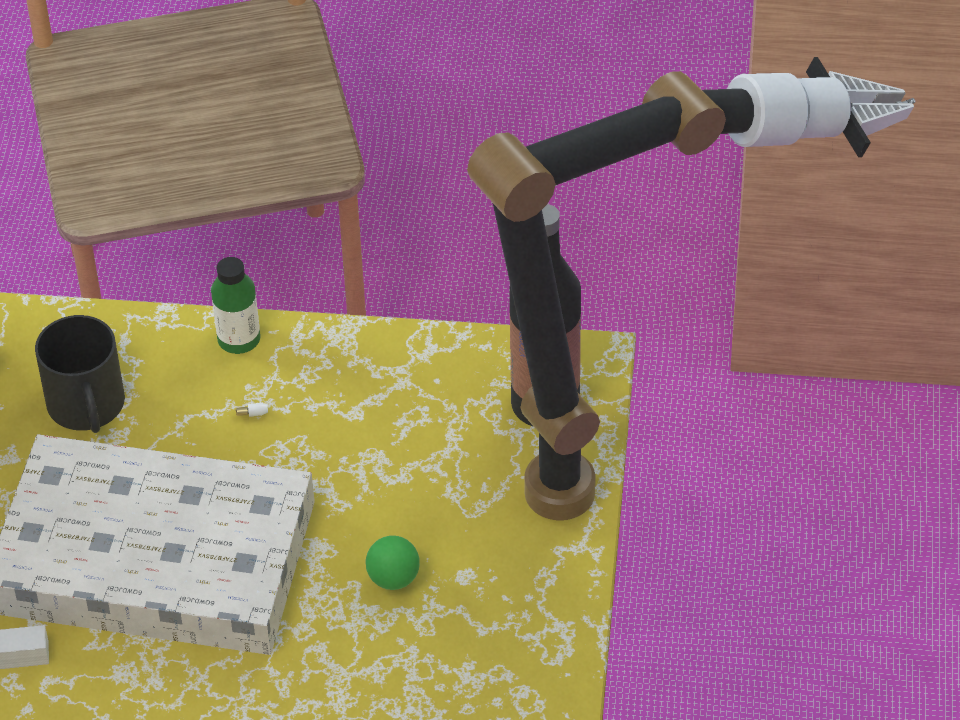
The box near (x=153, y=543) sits 310 cm from the camera.
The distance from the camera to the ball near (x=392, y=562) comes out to 308 cm.
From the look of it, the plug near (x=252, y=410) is 326 cm from the camera.
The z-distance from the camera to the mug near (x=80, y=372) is 331 cm.
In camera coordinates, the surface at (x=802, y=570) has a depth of 429 cm.
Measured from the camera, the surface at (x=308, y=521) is 317 cm away.
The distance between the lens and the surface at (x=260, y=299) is 465 cm.
